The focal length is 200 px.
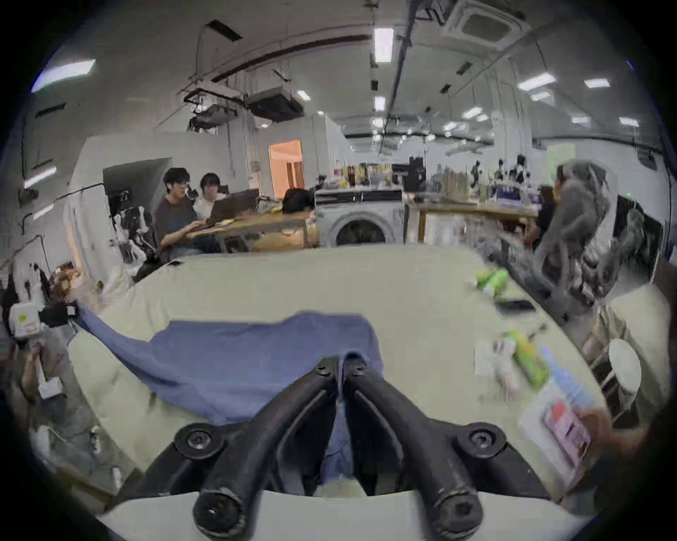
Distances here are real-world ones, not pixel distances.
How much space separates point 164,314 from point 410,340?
0.879 metres

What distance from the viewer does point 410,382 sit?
0.310 meters

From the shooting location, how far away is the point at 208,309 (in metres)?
0.611

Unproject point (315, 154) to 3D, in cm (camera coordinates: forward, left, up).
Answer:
(534.2, 67.7, 348.5)

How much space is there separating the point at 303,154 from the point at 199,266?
553.9 cm

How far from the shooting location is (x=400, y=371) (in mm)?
337

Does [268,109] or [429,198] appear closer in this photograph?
[429,198]

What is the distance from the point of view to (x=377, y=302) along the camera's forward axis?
550 mm

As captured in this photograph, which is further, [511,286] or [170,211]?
[170,211]

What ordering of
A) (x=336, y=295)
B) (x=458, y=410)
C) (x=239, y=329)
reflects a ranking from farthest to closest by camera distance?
(x=336, y=295)
(x=239, y=329)
(x=458, y=410)

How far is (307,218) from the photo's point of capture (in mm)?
1169

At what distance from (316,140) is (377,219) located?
17.479 feet

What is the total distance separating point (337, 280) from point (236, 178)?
6.213 m

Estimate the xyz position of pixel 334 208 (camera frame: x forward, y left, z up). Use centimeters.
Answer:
(126.6, 2.3, 40.4)

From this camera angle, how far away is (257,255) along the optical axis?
1103mm

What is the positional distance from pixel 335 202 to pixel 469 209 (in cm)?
86.8

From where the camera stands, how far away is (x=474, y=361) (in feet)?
1.018

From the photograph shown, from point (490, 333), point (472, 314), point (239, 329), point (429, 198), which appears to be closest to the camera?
point (490, 333)

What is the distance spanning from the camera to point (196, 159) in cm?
390.6

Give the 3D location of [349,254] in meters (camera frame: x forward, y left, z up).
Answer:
(0.931, -0.051, 0.076)

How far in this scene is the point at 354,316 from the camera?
496 mm

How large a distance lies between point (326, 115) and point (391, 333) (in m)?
6.566

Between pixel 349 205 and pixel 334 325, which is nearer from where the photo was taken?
pixel 334 325
